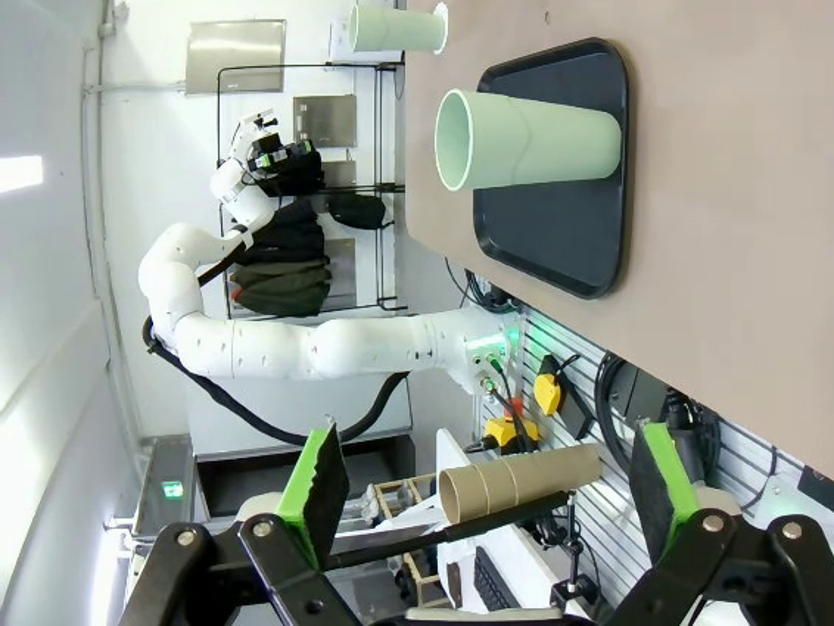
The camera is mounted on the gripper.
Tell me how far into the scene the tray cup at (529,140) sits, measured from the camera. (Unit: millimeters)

I'd estimate 425 mm.

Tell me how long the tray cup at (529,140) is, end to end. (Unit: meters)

It comes to about 0.172 m.

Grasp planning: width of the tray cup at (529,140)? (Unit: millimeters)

Best guess: 75 mm.

